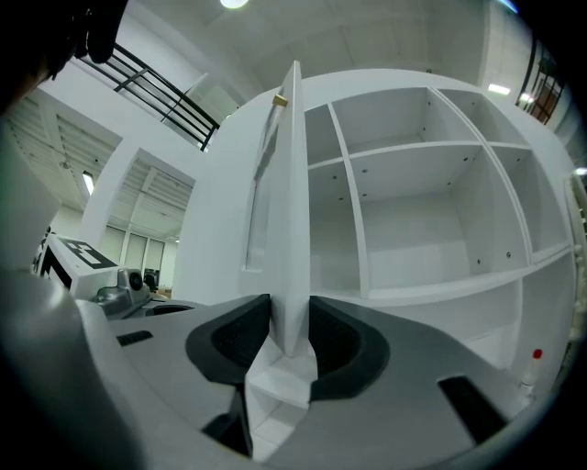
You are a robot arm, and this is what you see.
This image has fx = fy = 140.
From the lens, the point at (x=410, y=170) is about 11.5 inches away.
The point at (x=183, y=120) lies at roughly 54.4 inches from the camera.
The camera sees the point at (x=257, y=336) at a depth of 3.2 inches.
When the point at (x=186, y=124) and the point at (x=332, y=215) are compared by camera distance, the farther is the point at (x=186, y=124).
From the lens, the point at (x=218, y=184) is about 41.2 inches away.
